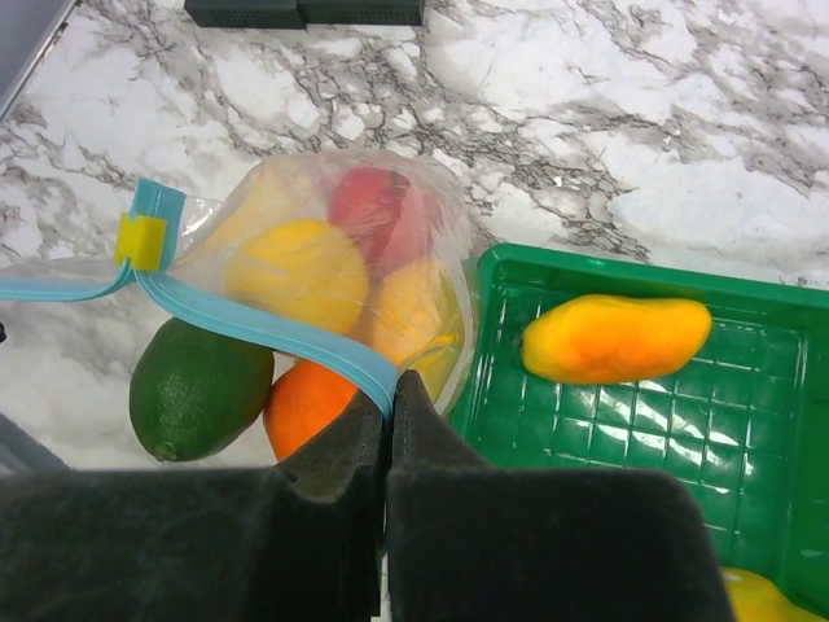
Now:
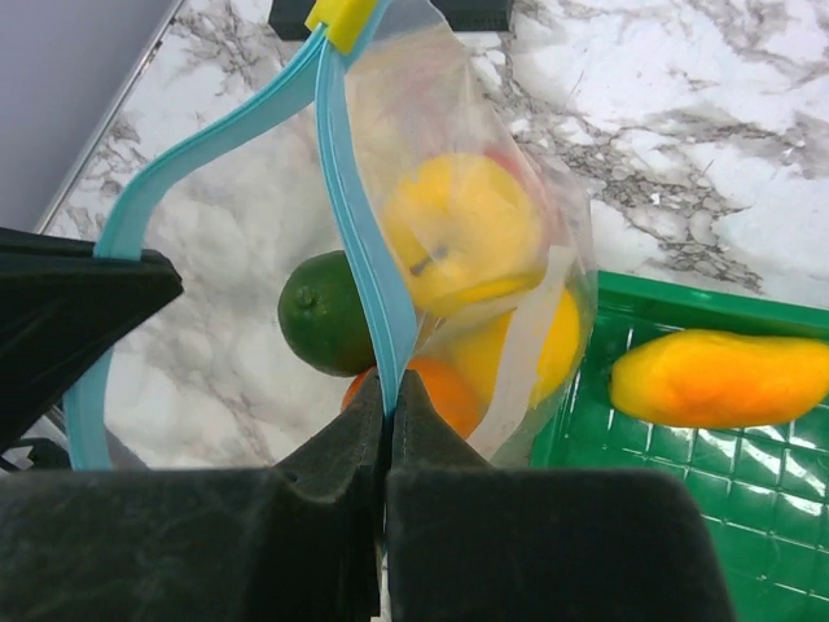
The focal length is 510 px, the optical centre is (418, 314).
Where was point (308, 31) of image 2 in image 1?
[226, 18]
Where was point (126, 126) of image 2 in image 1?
[30, 109]
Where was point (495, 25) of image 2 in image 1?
[409, 19]
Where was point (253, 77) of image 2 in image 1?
[169, 62]
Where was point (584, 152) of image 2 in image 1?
[494, 139]
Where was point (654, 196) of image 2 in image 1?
[557, 179]
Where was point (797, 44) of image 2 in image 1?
[671, 46]
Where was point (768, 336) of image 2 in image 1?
[654, 298]
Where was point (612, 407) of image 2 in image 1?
[524, 371]
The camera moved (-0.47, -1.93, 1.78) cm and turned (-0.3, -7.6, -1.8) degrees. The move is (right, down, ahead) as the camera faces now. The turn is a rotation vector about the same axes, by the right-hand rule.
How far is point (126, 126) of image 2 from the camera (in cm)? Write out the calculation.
Same point in image 1: (30, 109)
Lens distortion: small
Without the rotation = (30, 109) rotated by (0.3, 7.6, 1.8) degrees = (133, 113)
Shift in y = 113 − 126 = -13 px
Pixels from centre = 113 − 314 = -201 px
Depth = (focal length × move down − pixels from centre × move ahead) / shift = (510 × (-1.93) − (-201) × 1.78) / (-13) = (-984.3 − (-357.78)) / (-13) = -626.52 / (-13) = 48.2 cm
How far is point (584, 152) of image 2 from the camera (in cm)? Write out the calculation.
Same point in image 1: (494, 139)
Lens distortion: small
Without the rotation = (494, 139) rotated by (0.3, 7.6, 1.8) degrees = (571, 134)
Shift in y = 134 − 152 = -18 px
Pixels from centre = 134 − 314 = -180 px
Depth = (focal length × move down − pixels from centre × move ahead) / shift = (510 × (-1.93) − (-180) × 1.78) / (-18) = (-984.3 − (-320.4)) / (-18) = -663.9 / (-18) = 36.9 cm
